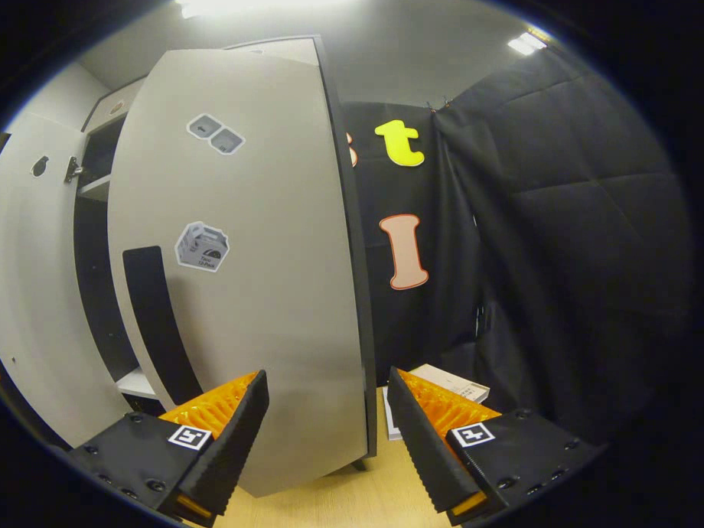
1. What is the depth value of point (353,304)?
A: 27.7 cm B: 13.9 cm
A
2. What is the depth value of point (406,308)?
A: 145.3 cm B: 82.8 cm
B
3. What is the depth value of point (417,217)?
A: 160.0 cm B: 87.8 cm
B
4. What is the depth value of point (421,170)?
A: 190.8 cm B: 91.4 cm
B
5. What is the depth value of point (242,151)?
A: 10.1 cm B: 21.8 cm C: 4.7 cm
B
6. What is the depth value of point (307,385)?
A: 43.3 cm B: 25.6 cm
B
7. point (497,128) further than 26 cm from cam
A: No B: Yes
B
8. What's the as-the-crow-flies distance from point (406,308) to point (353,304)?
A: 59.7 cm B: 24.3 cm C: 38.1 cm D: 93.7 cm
A
